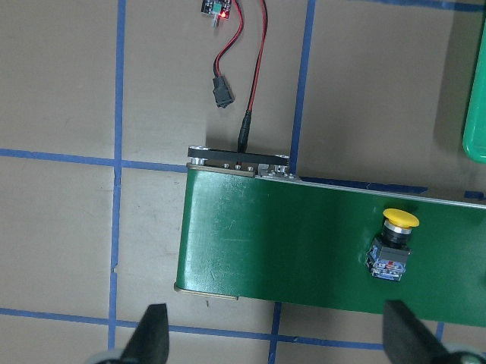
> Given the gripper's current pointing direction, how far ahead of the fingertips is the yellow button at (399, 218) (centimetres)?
23.5 cm
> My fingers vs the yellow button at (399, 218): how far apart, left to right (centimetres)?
15.8 cm right
